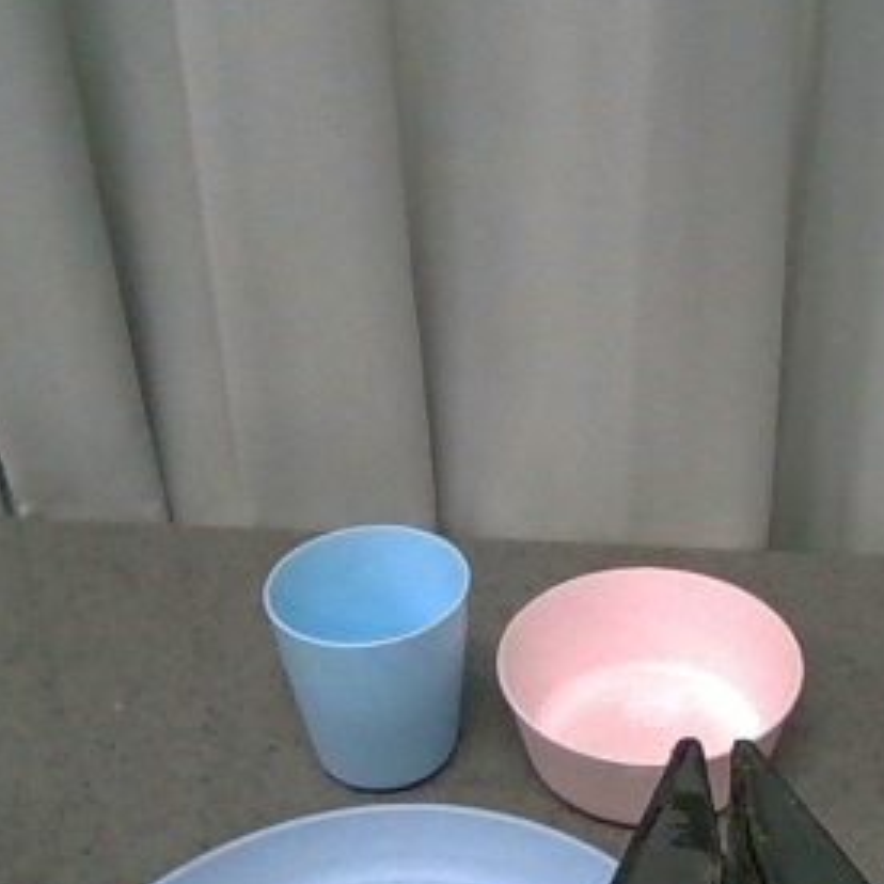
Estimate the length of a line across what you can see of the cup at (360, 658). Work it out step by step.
Real size: about 6.5 cm
Opposite edges: (283, 658), (462, 658)
Size in pixels = 462 - 283 = 179 px
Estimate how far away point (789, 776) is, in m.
0.51
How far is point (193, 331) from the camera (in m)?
0.62
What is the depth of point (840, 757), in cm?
51.8
